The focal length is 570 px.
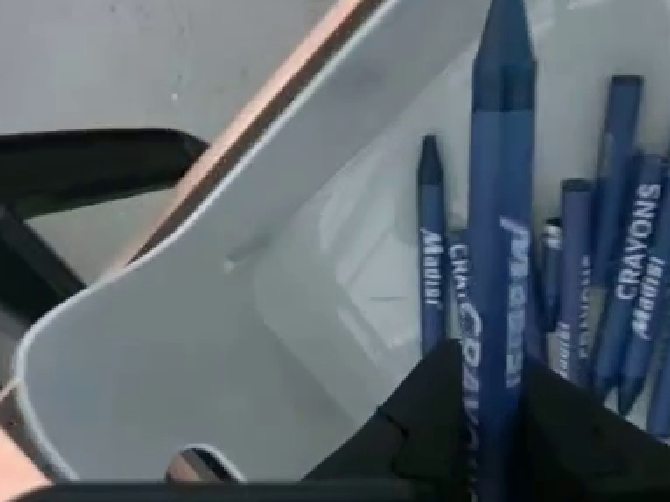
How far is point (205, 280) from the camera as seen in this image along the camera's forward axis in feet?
0.561

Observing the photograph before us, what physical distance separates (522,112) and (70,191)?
0.211m

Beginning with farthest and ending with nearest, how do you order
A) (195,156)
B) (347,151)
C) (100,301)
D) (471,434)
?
(195,156) > (347,151) > (100,301) > (471,434)

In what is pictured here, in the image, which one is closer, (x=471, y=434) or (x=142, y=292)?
(x=471, y=434)

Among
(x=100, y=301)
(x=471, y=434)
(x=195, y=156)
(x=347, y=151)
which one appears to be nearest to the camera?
(x=471, y=434)

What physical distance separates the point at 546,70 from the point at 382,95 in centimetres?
4.4

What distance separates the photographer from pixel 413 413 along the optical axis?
0.238 feet

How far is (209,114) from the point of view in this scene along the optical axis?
116.3cm

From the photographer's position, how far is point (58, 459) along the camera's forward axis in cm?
13.4

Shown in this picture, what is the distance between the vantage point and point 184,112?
1.184 meters

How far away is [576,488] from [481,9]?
114 mm

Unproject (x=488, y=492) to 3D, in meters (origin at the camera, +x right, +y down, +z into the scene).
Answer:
(0.022, 0.034, 0.076)

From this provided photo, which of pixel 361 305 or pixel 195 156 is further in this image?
pixel 195 156

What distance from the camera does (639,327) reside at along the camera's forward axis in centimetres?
14.4

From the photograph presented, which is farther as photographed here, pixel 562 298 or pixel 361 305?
pixel 361 305

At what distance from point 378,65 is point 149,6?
117.5 cm

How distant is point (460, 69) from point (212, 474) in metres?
0.128

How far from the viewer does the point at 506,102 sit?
0.064m

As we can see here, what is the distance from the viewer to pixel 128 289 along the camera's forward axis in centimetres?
13.5

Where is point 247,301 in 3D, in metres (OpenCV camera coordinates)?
(-0.028, 0.017, 0.195)

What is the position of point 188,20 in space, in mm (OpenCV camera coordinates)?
(-271, -434, 1132)

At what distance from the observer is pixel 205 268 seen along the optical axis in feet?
0.560

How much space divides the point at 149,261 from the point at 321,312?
0.069 m
